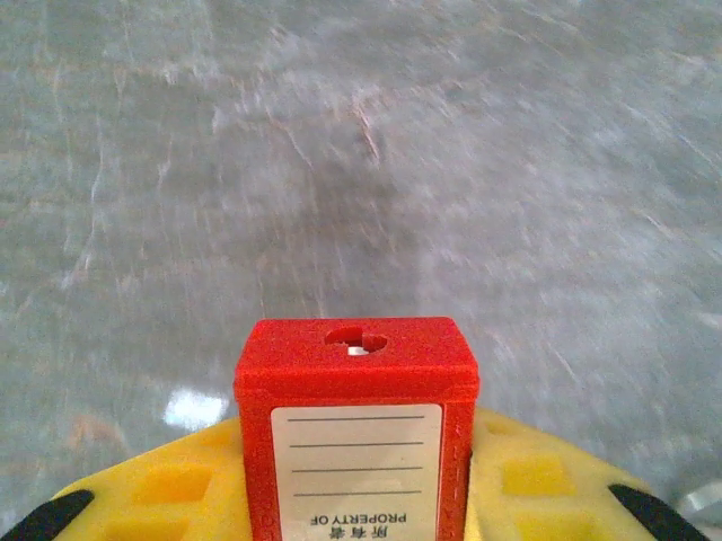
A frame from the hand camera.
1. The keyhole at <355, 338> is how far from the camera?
8.1 cm
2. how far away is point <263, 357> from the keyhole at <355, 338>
1.8 cm
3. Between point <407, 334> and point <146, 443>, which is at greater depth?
point <146, 443>
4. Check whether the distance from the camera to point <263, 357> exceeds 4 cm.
yes
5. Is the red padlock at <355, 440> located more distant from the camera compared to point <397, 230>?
no
